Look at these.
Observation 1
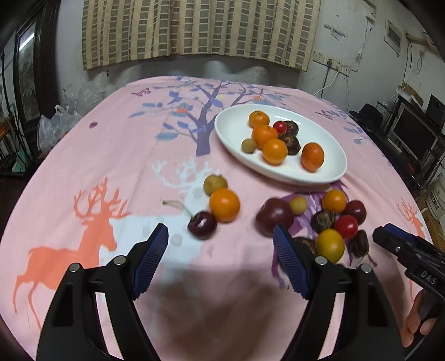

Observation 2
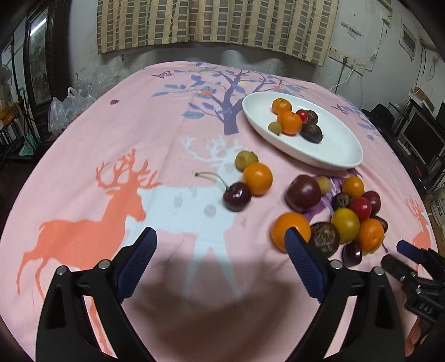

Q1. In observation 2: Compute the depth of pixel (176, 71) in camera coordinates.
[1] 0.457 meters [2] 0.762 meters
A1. 1

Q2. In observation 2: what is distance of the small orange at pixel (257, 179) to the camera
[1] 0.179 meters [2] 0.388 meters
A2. 1

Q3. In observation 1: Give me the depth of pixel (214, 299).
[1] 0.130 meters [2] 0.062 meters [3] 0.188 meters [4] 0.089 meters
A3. 1

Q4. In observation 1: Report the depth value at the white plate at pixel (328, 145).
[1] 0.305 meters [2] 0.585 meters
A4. 1

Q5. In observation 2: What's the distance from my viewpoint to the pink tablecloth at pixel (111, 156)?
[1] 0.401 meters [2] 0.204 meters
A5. 2

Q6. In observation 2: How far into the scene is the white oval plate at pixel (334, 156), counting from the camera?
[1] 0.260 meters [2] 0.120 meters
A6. 1

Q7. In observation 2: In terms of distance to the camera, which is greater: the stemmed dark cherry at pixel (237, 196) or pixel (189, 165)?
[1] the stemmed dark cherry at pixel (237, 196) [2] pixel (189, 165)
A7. 2

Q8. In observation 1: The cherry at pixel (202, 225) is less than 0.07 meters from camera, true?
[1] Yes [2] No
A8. 2

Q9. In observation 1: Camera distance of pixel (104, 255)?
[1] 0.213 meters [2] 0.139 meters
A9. 2

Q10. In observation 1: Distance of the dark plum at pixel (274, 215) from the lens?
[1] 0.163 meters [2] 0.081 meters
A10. 1

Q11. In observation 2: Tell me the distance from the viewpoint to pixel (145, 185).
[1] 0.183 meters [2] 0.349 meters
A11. 1

